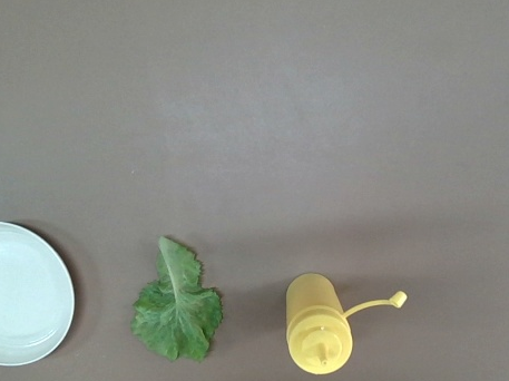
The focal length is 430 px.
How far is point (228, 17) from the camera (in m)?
0.52
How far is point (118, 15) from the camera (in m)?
0.52
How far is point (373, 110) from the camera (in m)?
0.53
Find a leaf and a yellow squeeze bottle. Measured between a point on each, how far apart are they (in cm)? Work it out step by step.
Leaf: pixel (177, 312), depth ≈ 56.8 cm
Yellow squeeze bottle: pixel (319, 326), depth ≈ 40.8 cm
Gap in the image plane ≈ 16.7 cm
Depth gap = 56.8 - 40.8 = 16.0 cm
Total distance = sqrt(gap in the image plane^2 + depth gap^2) = sqrt(16.7^2 + 16.0^2) = 23.1 cm
